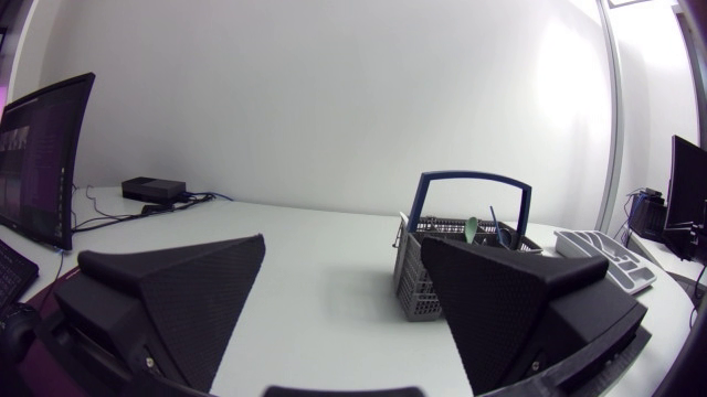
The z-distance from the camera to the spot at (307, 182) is 807 mm.
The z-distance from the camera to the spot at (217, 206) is 717 mm.
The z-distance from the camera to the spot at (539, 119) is 766 mm.
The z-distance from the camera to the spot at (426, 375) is 210 mm.
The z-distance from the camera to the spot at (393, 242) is 602 mm.
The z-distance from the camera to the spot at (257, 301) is 327 mm.
